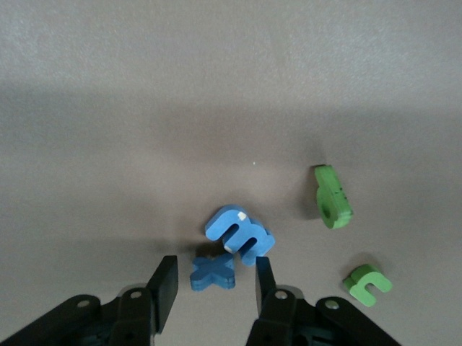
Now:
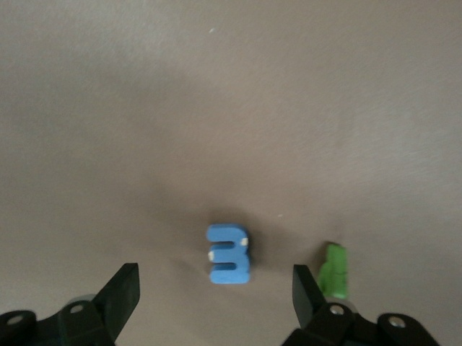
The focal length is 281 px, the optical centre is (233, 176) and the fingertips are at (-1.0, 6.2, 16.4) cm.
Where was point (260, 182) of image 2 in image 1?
[218, 139]
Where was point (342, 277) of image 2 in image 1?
[341, 194]
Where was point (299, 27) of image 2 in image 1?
out of view
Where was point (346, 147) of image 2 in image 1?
[289, 61]
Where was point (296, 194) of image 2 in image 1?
[260, 134]
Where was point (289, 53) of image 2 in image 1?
out of view
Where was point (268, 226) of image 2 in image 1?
[248, 180]
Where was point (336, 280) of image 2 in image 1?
[335, 200]
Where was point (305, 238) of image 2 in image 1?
[289, 173]
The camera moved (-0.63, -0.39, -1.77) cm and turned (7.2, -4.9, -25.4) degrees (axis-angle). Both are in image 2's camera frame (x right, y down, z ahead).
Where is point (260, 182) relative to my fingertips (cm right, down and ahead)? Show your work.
Match in image 1: (218, 139)
Lens distortion: small
Without the rotation = (218, 139) rotated by (-7.2, 4.9, 25.4) degrees = (251, 176)
Shift in x = 251 - 260 = -9 px, too small to triangulate
Depth by eye ≈ 16.5 cm
Right of the camera = (x - centre x) × depth / focal length = (260 - 233) × 16.5 / 281 = 1.6 cm
Down from the camera = (y - centre y) × depth / focal length = (182 - 176) × 16.5 / 281 = 0.4 cm
From the fingertips = (right, down, depth) - fingertips = (1.6, 0.4, 16.5) - (-1.0, 6.2, 16.4) = (2.6, -5.8, 0.1) cm
Between the fingers? no
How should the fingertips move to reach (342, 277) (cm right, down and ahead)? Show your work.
Match in image 1: (341, 194)
Lens distortion: small
Without the rotation = (341, 194) rotated by (-7.2, 4.9, 25.4) degrees = (345, 283)
Shift in y = 283 - 277 = 6 px, too small to triangulate
Depth by eye ≈ 15.3 cm
Right of the camera = (x - centre x) × depth / focal length = (342 - 233) × 15.3 / 281 = 5.9 cm
Down from the camera = (y - centre y) × depth / focal length = (277 - 176) × 15.3 / 281 = 5.5 cm
From the fingertips = (right, down, depth) - fingertips = (5.9, 5.5, 15.3) - (-1.0, 6.2, 16.4) = (6.9, -0.7, -1.1) cm
Between the fingers? no
